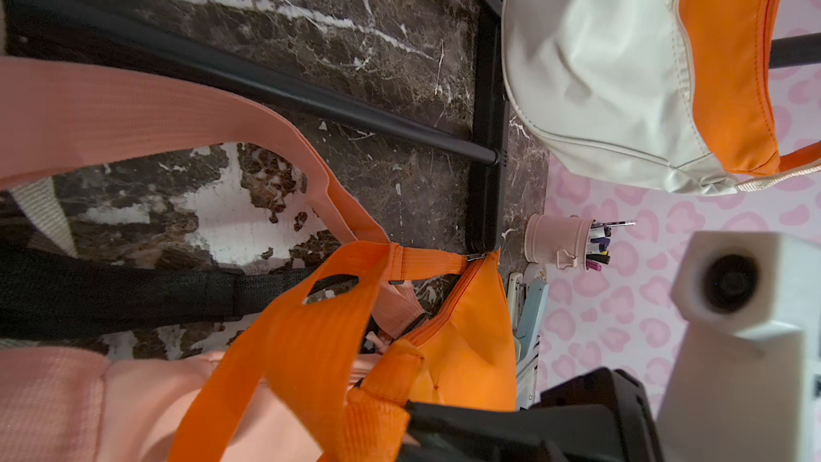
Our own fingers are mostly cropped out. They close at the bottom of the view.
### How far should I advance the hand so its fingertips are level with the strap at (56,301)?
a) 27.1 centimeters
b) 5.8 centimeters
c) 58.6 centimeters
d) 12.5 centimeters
b) 5.8 centimeters

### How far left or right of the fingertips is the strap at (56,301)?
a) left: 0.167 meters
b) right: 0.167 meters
a) left: 0.167 meters

